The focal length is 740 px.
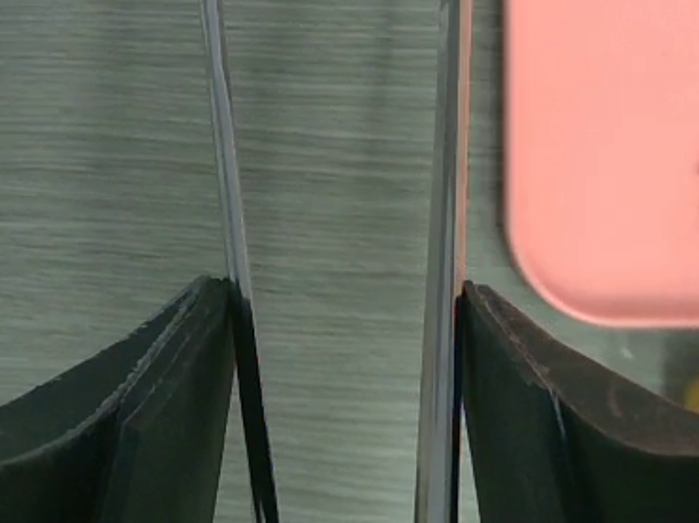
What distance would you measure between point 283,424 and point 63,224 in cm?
10.2

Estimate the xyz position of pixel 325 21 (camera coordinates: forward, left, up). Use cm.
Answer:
(24.9, 0.8, 8.3)

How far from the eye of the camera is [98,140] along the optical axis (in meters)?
0.254

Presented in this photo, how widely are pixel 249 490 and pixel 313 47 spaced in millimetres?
151

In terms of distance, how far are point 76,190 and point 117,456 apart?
0.196 m

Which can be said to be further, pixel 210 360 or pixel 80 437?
pixel 210 360

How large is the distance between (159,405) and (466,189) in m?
0.172

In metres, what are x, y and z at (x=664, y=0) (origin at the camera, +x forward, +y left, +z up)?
(0.241, -0.106, 0.088)

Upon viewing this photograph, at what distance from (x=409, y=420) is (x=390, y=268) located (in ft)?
0.169

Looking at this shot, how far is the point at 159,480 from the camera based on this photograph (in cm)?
9.3

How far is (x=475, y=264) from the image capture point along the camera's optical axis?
0.249 m

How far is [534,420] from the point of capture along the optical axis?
0.295 ft

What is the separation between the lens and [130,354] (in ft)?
0.345

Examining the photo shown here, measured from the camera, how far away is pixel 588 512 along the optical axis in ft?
0.234

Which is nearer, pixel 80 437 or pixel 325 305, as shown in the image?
pixel 80 437

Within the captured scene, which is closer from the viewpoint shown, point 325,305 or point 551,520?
point 551,520

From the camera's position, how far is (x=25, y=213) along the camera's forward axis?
256 millimetres

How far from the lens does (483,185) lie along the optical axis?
24.8 centimetres

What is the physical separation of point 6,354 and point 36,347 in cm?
1.1

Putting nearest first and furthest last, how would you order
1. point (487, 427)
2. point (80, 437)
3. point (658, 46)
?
point (80, 437), point (487, 427), point (658, 46)

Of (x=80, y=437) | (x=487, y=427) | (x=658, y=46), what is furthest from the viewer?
(x=658, y=46)

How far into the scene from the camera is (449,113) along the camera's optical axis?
9.77 inches

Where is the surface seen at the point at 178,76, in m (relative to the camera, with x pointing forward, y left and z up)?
(0.252, 0.059, 0.064)
